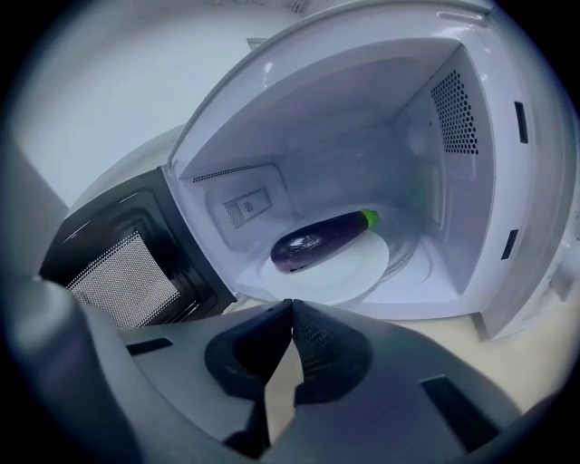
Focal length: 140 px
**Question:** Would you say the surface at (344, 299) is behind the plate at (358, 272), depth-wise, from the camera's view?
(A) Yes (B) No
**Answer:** B

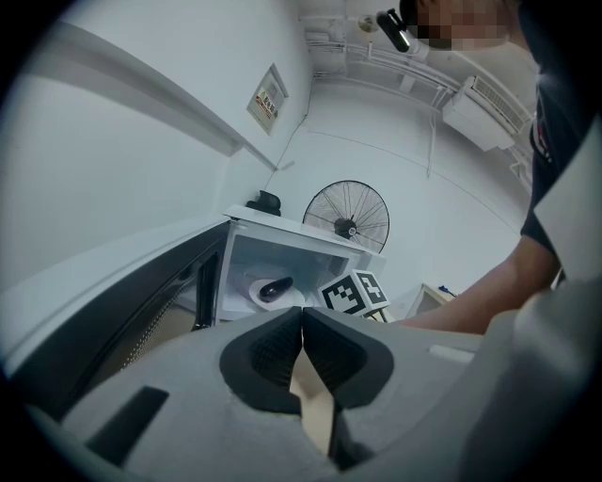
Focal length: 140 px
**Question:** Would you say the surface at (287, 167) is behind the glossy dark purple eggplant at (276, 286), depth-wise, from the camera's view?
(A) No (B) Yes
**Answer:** B

